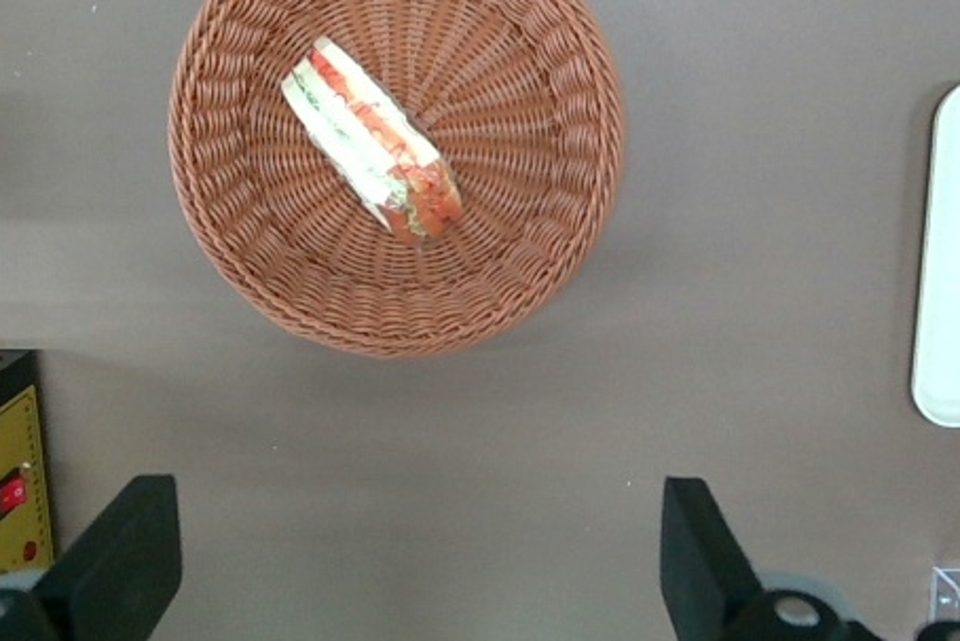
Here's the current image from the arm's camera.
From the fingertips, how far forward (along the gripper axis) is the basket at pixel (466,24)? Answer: 42.2cm
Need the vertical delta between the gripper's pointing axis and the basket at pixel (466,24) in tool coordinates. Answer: 12.2cm up
